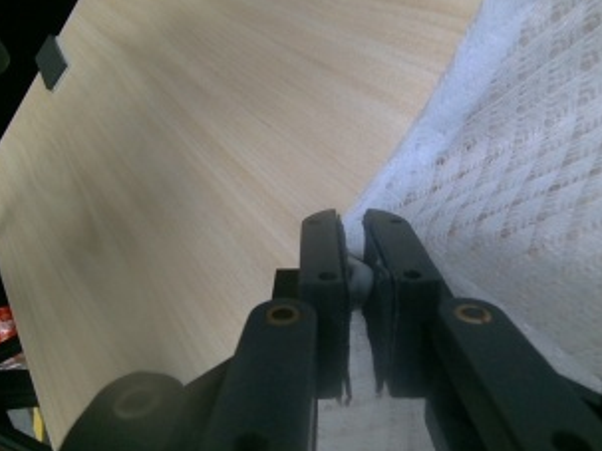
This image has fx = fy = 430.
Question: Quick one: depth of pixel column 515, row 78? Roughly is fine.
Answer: about 10 cm

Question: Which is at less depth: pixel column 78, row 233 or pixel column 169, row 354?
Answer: pixel column 169, row 354

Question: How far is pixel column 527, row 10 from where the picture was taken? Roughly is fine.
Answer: about 11 cm

